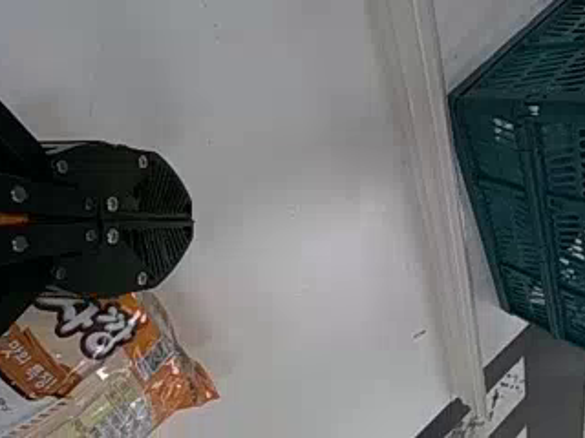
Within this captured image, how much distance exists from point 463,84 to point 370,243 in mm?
152

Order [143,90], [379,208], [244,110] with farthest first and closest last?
[379,208] > [244,110] > [143,90]

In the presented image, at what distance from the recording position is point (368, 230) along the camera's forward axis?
320 mm

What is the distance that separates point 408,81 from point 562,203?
154mm

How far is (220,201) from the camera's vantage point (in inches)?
9.78

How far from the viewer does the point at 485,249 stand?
1.338 feet

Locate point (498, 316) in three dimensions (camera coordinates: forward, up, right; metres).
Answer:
(0.467, -0.119, 0.250)

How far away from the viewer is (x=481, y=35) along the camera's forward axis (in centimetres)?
31.8

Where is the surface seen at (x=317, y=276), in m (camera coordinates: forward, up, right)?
(0.306, -0.044, 0.019)

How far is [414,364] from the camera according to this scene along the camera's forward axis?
0.406 metres

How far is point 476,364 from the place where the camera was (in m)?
0.397

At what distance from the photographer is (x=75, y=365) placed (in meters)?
0.189

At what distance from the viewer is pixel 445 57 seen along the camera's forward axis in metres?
0.305

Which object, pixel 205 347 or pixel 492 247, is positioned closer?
pixel 205 347

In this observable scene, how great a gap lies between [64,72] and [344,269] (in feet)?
0.737

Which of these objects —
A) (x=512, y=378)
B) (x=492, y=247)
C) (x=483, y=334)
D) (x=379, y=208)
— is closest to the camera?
(x=379, y=208)

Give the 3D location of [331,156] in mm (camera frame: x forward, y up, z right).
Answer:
(281, 45, 28)

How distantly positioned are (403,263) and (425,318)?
0.079 meters

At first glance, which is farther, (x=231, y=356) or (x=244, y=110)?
(x=231, y=356)

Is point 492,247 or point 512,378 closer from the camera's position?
point 492,247

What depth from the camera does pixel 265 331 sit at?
295 millimetres

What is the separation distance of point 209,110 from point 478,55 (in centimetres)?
23.5
